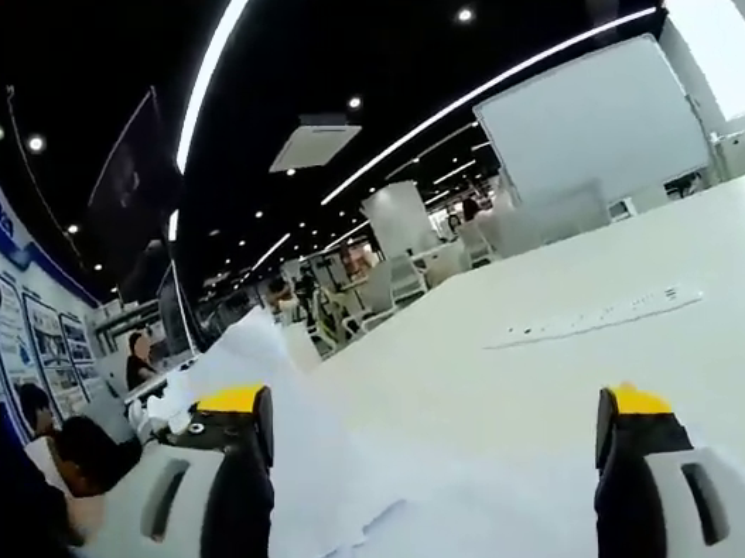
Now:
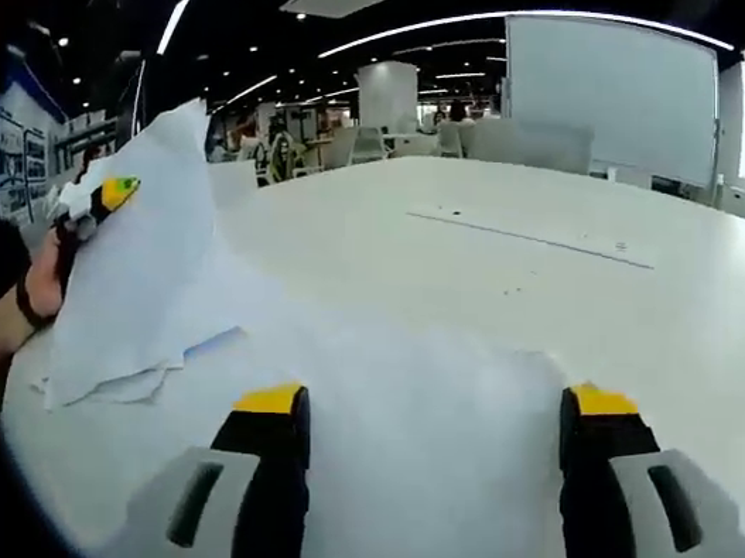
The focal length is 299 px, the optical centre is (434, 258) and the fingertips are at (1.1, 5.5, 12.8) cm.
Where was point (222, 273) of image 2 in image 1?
[359, 451]
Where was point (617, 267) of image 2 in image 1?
[675, 317]
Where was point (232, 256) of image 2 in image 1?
[352, 437]
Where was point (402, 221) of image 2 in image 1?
[482, 357]
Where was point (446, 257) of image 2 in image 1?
[540, 379]
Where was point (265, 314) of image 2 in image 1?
[419, 482]
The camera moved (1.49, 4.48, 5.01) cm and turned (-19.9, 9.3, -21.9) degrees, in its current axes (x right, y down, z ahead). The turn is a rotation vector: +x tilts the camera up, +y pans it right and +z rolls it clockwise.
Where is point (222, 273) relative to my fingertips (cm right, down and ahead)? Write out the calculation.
In image 1: (359, 451)
Lens distortion: too large to triangulate
Estimated depth ≈ 22.7 cm
Right of the camera ≈ -19.8 cm
Down from the camera ≈ 1.4 cm
Offset = (right, down, depth) − fingertips = (-19.8, 1.4, 22.7) − (1.1, 5.5, 12.8) = (-20.9, -4.1, 9.9) cm
Would the fingertips close on that exact spot? no
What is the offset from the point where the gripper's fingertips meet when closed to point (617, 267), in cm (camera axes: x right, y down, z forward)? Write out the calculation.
In image 1: (675, 317)
Lens distortion: too large to triangulate
Estimated depth ≈ 23.5 cm
Right of the camera ≈ 16.6 cm
Down from the camera ≈ 0.8 cm
Offset = (right, down, depth) − fingertips = (16.6, 0.8, 23.5) − (1.1, 5.5, 12.8) = (15.5, -4.7, 10.7) cm
Would the fingertips close on that exact spot? no
